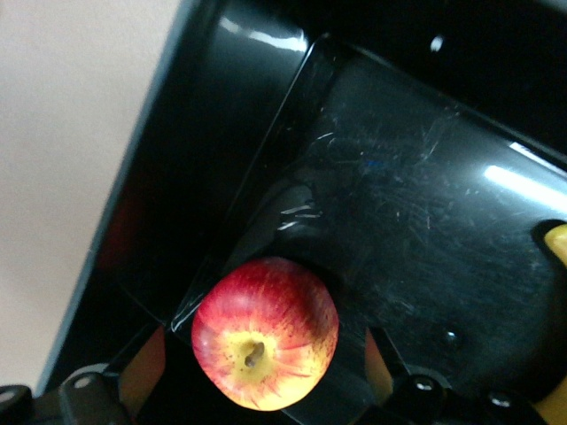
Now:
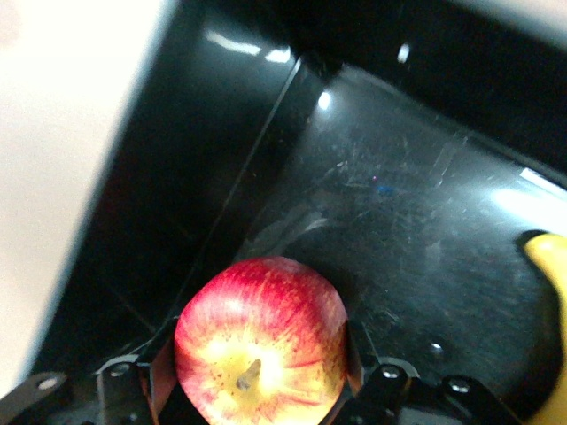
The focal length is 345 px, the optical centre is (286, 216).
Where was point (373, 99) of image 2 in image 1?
[389, 87]
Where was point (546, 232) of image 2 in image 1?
[563, 222]
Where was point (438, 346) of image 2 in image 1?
[452, 334]
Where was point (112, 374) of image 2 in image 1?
on the gripper
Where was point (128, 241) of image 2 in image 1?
[143, 243]
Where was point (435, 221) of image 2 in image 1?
[452, 213]
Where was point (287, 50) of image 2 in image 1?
[301, 36]
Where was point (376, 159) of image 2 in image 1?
[392, 149]
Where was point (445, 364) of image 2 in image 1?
[459, 351]
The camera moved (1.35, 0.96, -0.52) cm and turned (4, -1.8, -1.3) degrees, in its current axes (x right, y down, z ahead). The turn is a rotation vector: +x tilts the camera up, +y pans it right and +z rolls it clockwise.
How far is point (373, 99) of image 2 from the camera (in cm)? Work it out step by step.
In image 1: (389, 87)
Lens distortion: small
With the camera's turn undone = (389, 87) rotated by (-4, 1.8, 1.3) degrees = (401, 115)
Parallax in x = 401 - 373 = 28 px
Pixels from centre = 401 - 286 = 115 px
Depth = (focal length · move right - pixels from centre · move ahead) / parallax = (345 · 1.35 - 115 · (-0.52)) / 28 = (465.75 - (-59.8)) / 28 = 525.55 / 28 = 18.8 cm
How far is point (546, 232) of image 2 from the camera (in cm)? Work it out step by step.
In image 1: (563, 222)
Lens distortion: small
With the camera's turn undone = (563, 222) rotated by (-4, 1.8, 1.3) degrees = (582, 253)
Parallax in x = 582 - 546 = 36 px
Pixels from centre = 582 - 286 = 296 px
Depth = (focal length · move right - pixels from centre · move ahead) / parallax = (345 · 1.35 - 296 · (-0.52)) / 36 = (465.75 - (-153.92)) / 36 = 619.67 / 36 = 17.2 cm
